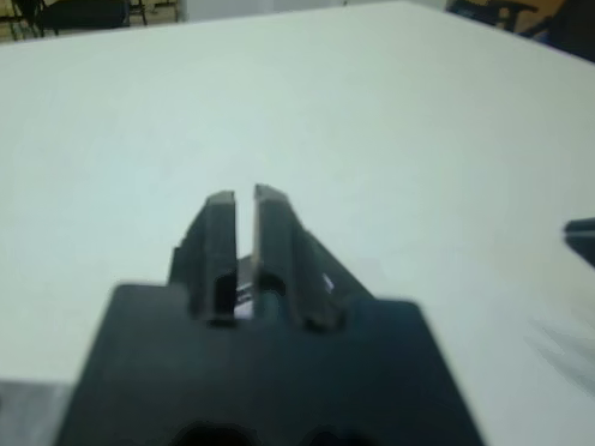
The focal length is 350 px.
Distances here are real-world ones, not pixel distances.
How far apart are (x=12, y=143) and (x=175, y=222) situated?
0.611ft

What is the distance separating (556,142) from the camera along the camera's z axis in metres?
0.38

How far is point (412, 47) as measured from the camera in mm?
574

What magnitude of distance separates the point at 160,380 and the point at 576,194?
36.6 cm

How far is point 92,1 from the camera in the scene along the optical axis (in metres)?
1.76

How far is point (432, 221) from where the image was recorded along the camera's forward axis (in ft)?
0.88

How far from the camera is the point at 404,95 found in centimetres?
43.4

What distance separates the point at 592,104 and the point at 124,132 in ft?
1.76

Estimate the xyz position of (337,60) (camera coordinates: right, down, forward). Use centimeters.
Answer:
(5.4, -22.3, 50.1)

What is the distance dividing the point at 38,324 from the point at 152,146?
0.587ft

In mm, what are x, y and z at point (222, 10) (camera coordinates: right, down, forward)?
(-475, -1357, 2218)

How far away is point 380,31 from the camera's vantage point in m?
0.62

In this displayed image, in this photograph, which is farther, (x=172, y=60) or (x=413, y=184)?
(x=172, y=60)

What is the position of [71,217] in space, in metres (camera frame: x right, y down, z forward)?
(-0.154, -0.004, 0.222)

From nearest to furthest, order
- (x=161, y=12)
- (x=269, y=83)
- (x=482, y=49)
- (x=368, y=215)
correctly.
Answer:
(x=368, y=215) < (x=269, y=83) < (x=482, y=49) < (x=161, y=12)

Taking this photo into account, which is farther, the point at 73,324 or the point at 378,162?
the point at 378,162

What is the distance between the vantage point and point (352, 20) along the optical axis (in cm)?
65.7

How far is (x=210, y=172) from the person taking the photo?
0.28 m

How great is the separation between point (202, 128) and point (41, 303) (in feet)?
0.69

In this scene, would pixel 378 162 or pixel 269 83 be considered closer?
pixel 378 162

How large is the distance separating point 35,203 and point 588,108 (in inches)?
23.14

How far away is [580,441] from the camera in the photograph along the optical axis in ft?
0.54

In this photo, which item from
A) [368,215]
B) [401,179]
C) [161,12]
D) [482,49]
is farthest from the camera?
[161,12]
